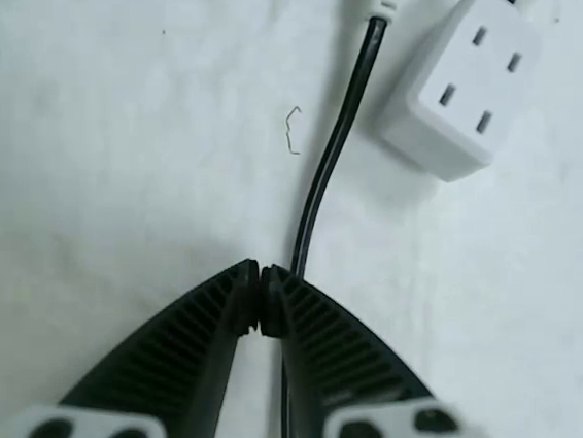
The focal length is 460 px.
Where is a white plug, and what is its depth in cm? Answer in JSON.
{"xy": [456, 100], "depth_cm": 11.6}
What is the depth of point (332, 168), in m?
0.14
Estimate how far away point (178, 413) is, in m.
0.08
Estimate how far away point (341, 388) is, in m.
0.09
